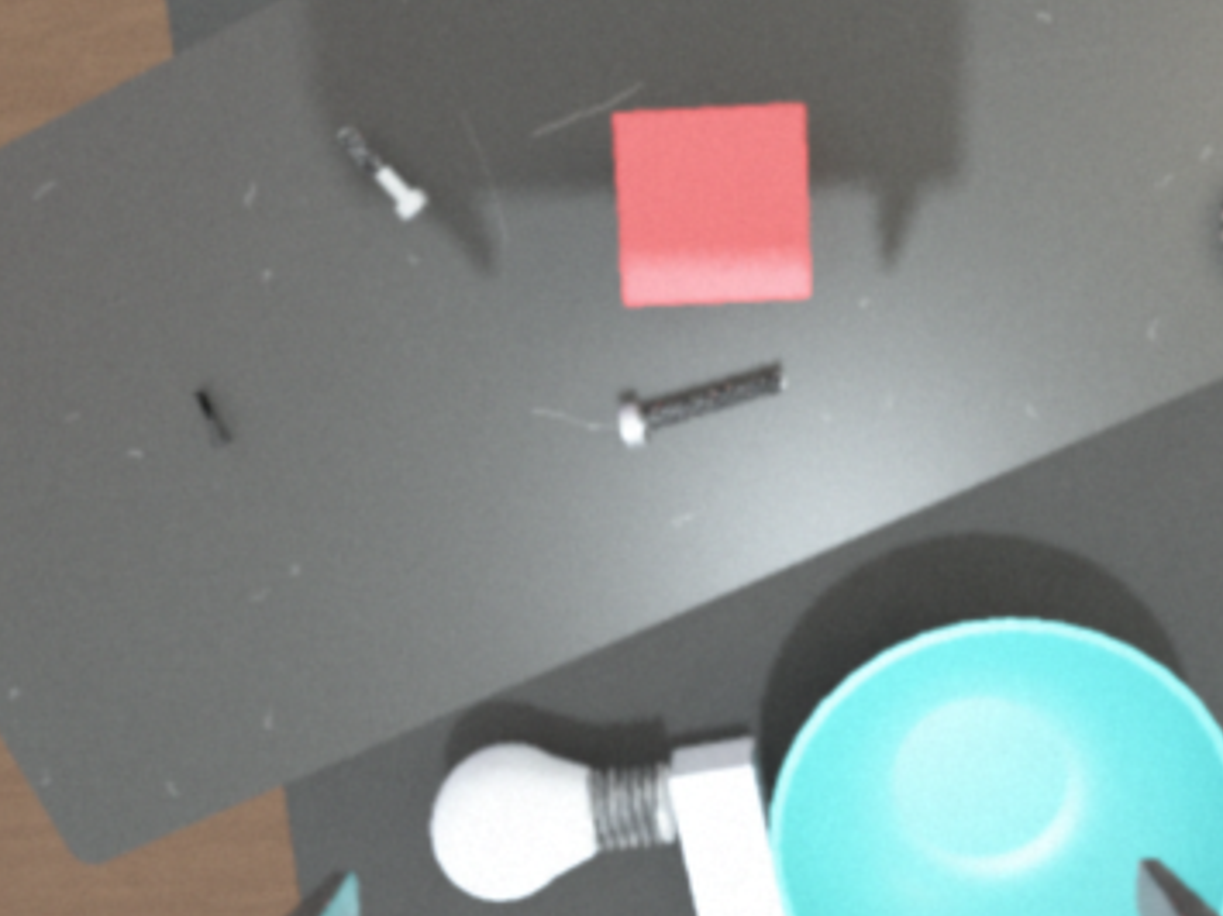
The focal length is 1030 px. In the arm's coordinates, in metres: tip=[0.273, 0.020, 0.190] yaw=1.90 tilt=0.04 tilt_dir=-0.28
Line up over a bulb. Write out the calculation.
Bulb: at (542, 817)
Going straight down, the gripper lands at: (758, 501)
Error right in the picture: about -0.071 m
Error up in the picture: about -0.093 m
Picture right, in the arm's axes = (cos(yaw), sin(yaw)) = (cos(1.90), sin(1.90)) = (-0.323, 0.946)
Picture up, in the arm's axes = (-sin(yaw), cos(yaw)) = (-0.946, -0.323)
Move = error right * picture right + error up * picture up = -0.071 * (-0.323, 0.946) + (-0.093) * (-0.946, -0.323) = (0.111, -0.037) m
New position = tip + move = (0.273, 0.020) + (0.111, -0.037) = (0.384, -0.017) m
Distance to move = sqrt(0.111^2 + (-0.037)^2) = 0.117 m
Lined up already (within 0.02 m)? 0.117 >= 0.02, so no
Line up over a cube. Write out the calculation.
Cube: at (714, 204)
Going straight down, the gripper lands at: (758, 501)
Error right in the picture: about -0.008 m
Error up in the picture: about 0.099 m
Picture right, in the arm's axes = (cos(yaw), sin(yaw)) = (cos(1.90), sin(1.90)) = (-0.323, 0.946)
Picture up, in the arm's axes = (-sin(yaw), cos(yaw)) = (-0.946, -0.323)
Move = error right * picture right + error up * picture up = -0.008 * (-0.323, 0.946) + 0.099 * (-0.946, -0.323) = (-0.091, -0.040) m
New position = tip + move = (0.273, 0.020) + (-0.091, -0.040) = (0.182, -0.020) m
Distance to move = sqrt((-0.091)^2 + (-0.040)^2) = 0.099 m
Lined up already (within 0.02 m)? 0.099 >= 0.02, so no
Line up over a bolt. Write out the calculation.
Bolt: at (690, 408)
Going straight down, the gripper lands at: (758, 501)
Error right in the picture: about -0.021 m
Error up in the picture: about 0.035 m
Picture right, in the arm's axes = (cos(yaw), sin(yaw)) = (cos(1.90), sin(1.90)) = (-0.323, 0.946)
Picture up, in the arm's axes = (-sin(yaw), cos(yaw)) = (-0.946, -0.323)
Move = error right * picture right + error up * picture up = -0.021 * (-0.323, 0.946) + 0.035 * (-0.946, -0.323) = (-0.026, -0.031) m
New position = tip + move = (0.273, 0.020) + (-0.026, -0.031) = (0.247, -0.011) m
Distance to move = sqrt((-0.026)^2 + (-0.031)^2) = 0.040 m
Lined up already (within 0.02 m)? 0.040 >= 0.02, so no
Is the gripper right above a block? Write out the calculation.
Block: at (728, 852)
Going straight down, the gripper lands at: (758, 501)
Error right in the picture: about -0.013 m
Error up in the picture: about -0.117 m
Picture right, in the arm's axes = (cos(yaw), sin(yaw)) = (cos(1.90), sin(1.90)) = (-0.323, 0.946)
Picture up, in the arm's axes = (-sin(yaw), cos(yaw)) = (-0.946, -0.323)
Move = error right * picture right + error up * picture up = -0.013 * (-0.323, 0.946) + (-0.117) * (-0.946, -0.323) = (0.115, 0.025) m
New position = tip + move = (0.273, 0.020) + (0.115, 0.025) = (0.388, 0.045) m
Distance to move = sqrt(0.115^2 + 0.025^2) = 0.118 m
Lined up (within 0.02 m)? 0.118 >= 0.02, so no
